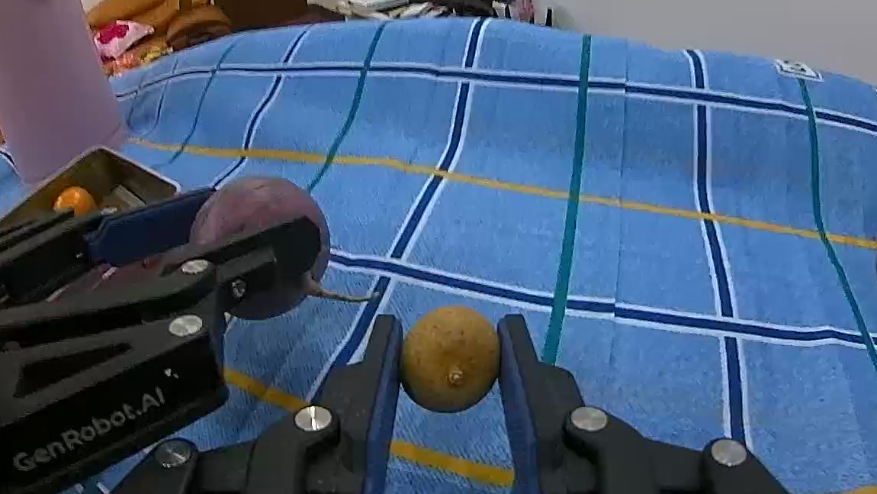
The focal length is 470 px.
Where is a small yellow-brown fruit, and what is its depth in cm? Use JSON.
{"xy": [450, 357], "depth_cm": 10.5}
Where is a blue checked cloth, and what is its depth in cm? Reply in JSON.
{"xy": [631, 264], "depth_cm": 20.6}
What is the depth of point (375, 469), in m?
0.074
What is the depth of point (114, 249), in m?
0.133
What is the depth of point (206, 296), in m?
0.099
